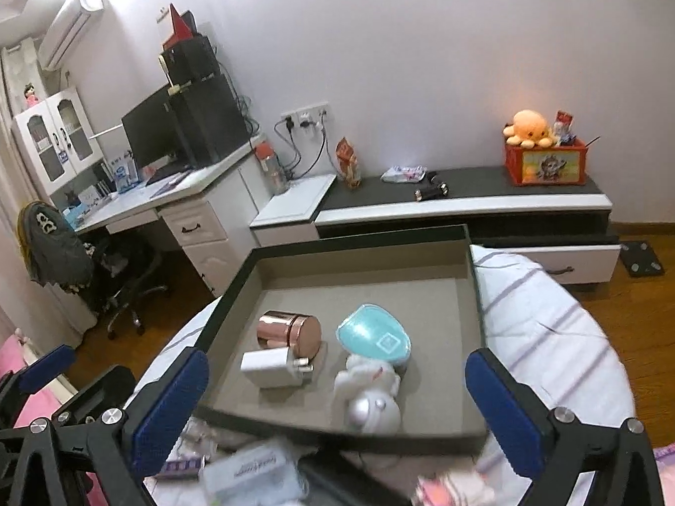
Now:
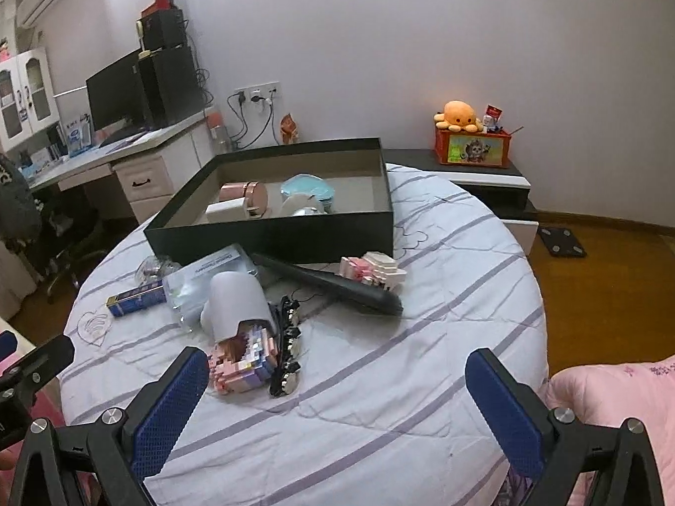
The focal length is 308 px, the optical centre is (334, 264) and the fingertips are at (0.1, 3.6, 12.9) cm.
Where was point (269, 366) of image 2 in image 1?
out of view
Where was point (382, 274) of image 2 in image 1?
[463, 505]
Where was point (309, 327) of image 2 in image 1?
out of view
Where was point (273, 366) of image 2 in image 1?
out of view
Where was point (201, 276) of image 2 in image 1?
[241, 484]
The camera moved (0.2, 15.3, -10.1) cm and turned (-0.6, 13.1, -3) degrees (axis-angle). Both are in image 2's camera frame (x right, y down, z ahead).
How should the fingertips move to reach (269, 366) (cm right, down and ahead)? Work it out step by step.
In image 1: out of view, so can't triangulate
Estimated depth ~ 20.7 cm
Right of the camera ~ -4.7 cm
Down from the camera ~ 7.3 cm
Offset = (right, down, depth) - fingertips = (-4.7, 7.3, 20.7) - (0.1, 3.6, 12.9) = (-4.8, 3.7, 7.8) cm
Between the fingers? no
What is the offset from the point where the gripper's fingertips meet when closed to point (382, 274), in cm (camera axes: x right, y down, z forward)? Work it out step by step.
In image 1: (463, 505)
Lens distortion: too large to triangulate
Estimated depth ~ 25.8 cm
Right of the camera = (x - centre x) * depth / focal length = (382 - 334) * 25.8 / 308 = 4.0 cm
Down from the camera = (y - centre y) * depth / focal length = (274 - 264) * 25.8 / 308 = 0.8 cm
Offset = (right, down, depth) - fingertips = (4.0, 0.8, 25.8) - (0.1, 3.6, 12.9) = (3.9, -2.8, 12.9) cm
Between the fingers? no
